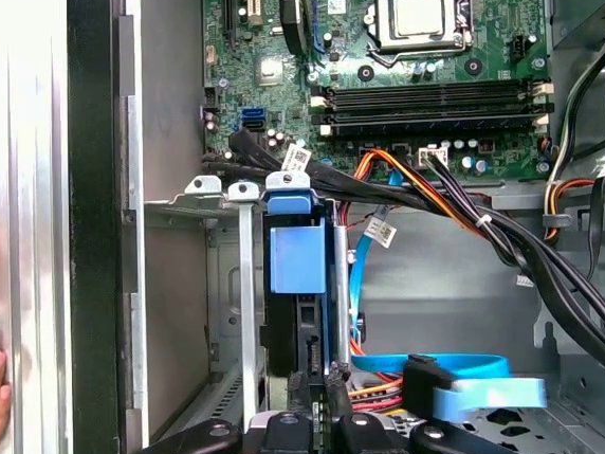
Input: Between the surface at x=7, y=150 and the surface at x=482, y=35, what's the distance?
(1) 73.0 cm (2) 138.5 cm (3) 38.5 cm (4) 262.7 cm
Output: 3
Input: Camera distance of the surface at x=482, y=35?
(1) 52.8 cm (2) 29.6 cm (3) 16.6 cm (4) 9.3 cm
Output: 2
Input: What's the range from the camera to the surface at x=491, y=422?
(1) 25.1 cm (2) 15.6 cm
Output: 1
Input: The surface at x=20, y=331 and the surface at x=529, y=111: which is further from the camera?
(1) the surface at x=529, y=111 (2) the surface at x=20, y=331
Output: 2
Input: Camera-to-surface at x=567, y=149 range?
(1) 41.5 cm (2) 19.4 cm (3) 28.4 cm (4) 60.6 cm
Output: 3
Input: Estimate the camera's range to the surface at x=196, y=124.
(1) 46.6 cm (2) 29.4 cm
Output: 2
